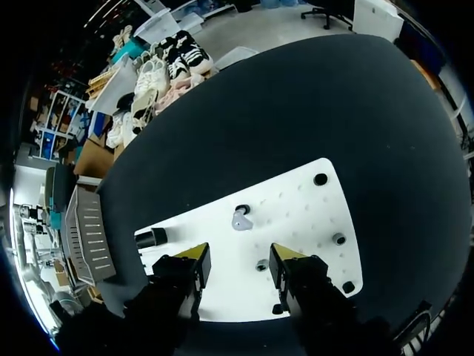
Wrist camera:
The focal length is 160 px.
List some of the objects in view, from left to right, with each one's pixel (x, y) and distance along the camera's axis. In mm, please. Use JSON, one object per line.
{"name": "white sneaker", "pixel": [143, 83], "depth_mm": 529}
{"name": "black cylinder", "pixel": [156, 236], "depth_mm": 162}
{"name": "grey plastic part", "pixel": [239, 222], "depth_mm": 126}
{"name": "white perforated board", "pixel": [304, 209], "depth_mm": 140}
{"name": "grey plastic part", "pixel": [338, 239], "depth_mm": 119}

